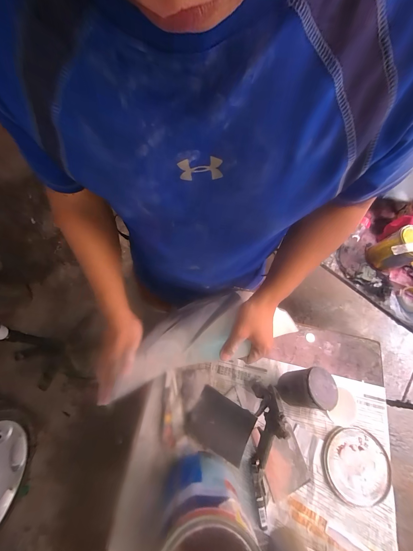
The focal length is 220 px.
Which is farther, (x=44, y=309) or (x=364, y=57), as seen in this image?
(x=44, y=309)

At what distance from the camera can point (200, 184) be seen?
23.1cm

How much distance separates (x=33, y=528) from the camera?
0.975 meters

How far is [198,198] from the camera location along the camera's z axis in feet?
0.804

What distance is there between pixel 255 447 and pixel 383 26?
679mm

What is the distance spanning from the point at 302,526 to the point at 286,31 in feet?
2.574

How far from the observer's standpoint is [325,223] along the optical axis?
1.212ft

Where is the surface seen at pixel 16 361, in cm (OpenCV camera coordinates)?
(-99.1, 45.1, 114.7)

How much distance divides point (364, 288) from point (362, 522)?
591 millimetres

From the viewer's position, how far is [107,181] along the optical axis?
0.789 feet

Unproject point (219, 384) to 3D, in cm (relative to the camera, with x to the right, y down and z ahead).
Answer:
(3.4, 27.8, 56.2)

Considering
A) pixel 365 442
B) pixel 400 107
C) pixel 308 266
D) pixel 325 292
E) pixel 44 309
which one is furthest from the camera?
pixel 325 292

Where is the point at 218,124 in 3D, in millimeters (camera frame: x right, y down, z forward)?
(10, -124, 180)

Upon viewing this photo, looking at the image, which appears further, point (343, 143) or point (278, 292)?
point (278, 292)

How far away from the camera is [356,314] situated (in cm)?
138.8

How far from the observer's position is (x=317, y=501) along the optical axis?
0.489 meters

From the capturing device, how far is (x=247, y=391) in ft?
1.855

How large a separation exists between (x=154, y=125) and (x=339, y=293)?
62.05 inches

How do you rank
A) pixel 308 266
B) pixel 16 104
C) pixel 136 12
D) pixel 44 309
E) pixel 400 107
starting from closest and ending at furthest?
pixel 136 12 < pixel 400 107 < pixel 16 104 < pixel 308 266 < pixel 44 309

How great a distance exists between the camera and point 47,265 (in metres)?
1.482

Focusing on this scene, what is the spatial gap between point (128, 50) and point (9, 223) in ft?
5.885

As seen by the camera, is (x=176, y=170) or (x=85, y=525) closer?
(x=176, y=170)

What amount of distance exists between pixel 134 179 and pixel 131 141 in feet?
0.134
